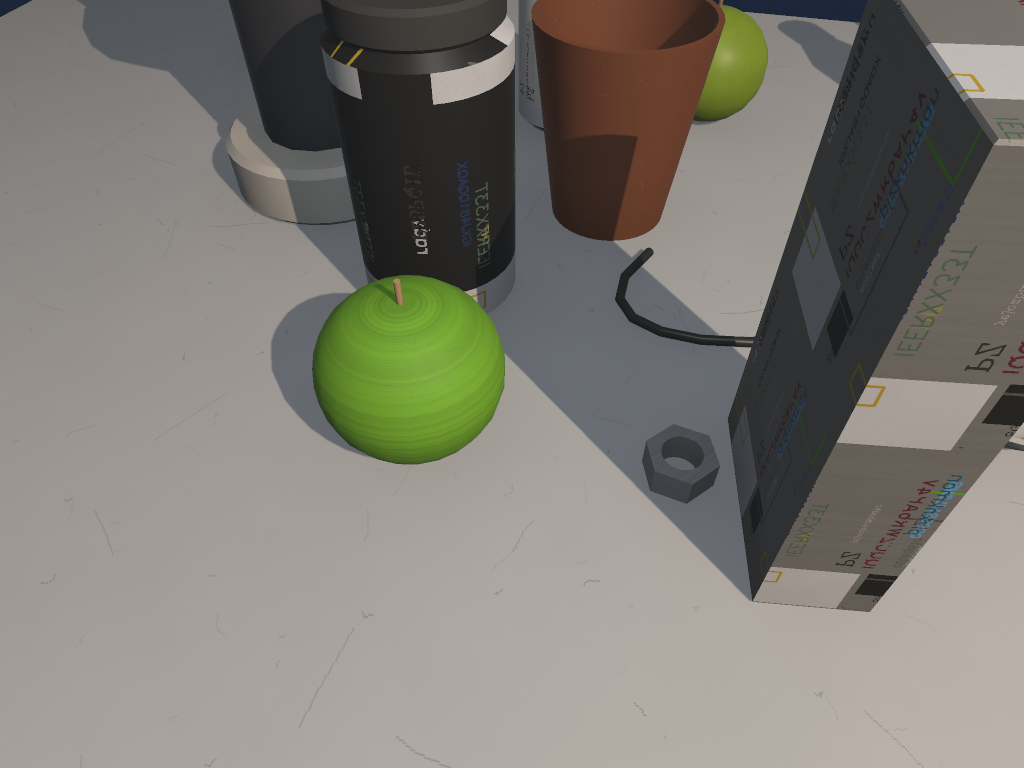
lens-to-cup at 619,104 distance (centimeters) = 32.9
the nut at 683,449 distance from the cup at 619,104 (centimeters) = 16.0
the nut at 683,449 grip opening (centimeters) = 2.9
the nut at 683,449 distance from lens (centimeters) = 29.2
